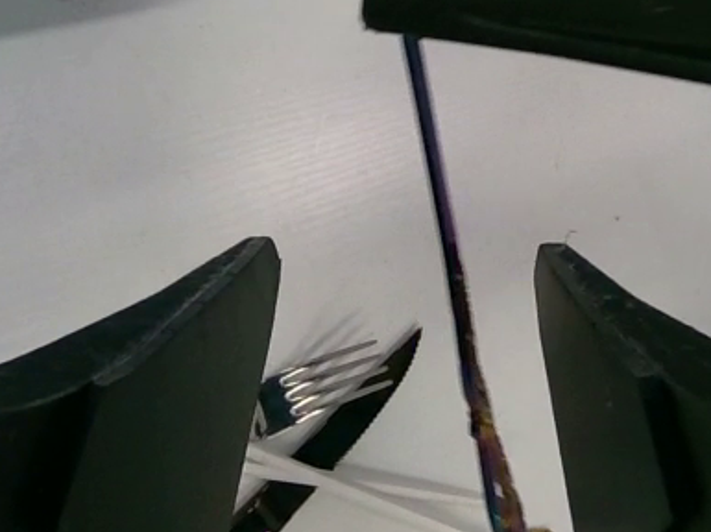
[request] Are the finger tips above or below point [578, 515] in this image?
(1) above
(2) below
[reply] 1
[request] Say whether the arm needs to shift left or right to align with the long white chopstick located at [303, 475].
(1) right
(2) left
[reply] 2
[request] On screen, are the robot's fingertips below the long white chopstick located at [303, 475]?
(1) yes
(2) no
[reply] 2
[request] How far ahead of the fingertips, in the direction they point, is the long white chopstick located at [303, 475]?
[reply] 0.5 in.
